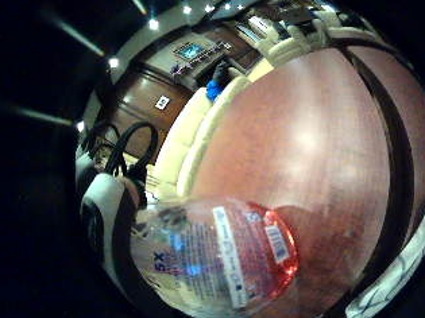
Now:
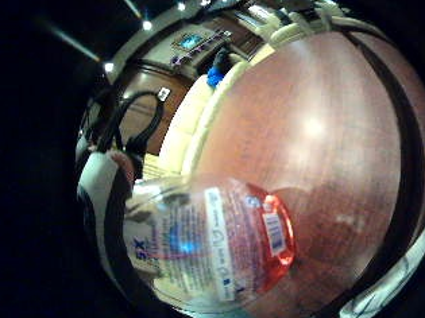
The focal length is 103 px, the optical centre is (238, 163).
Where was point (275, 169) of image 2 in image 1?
[277, 187]
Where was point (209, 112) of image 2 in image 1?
[208, 125]
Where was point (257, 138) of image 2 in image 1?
[257, 157]
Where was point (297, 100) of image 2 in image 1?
[297, 122]
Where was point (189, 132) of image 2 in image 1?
[187, 144]
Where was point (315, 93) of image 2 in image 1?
[313, 116]
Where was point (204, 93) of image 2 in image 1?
[203, 106]
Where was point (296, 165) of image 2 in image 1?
[296, 185]
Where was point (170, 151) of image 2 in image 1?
[166, 161]
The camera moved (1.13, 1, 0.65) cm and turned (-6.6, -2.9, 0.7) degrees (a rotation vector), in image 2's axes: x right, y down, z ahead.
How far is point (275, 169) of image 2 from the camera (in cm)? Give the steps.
Match in image 1: (277, 187)
Lens distortion: small
With the camera's turn undone = (277, 187) rotated by (6.6, 2.9, -0.7) degrees = (282, 175)
Disparity in x = 282 - 275 = 7 px, too small to triangulate
Estimated depth: about 11.5 cm
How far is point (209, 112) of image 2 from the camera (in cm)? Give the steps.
Match in image 1: (208, 125)
Lens distortion: too large to triangulate
Estimated depth: about 46.2 cm
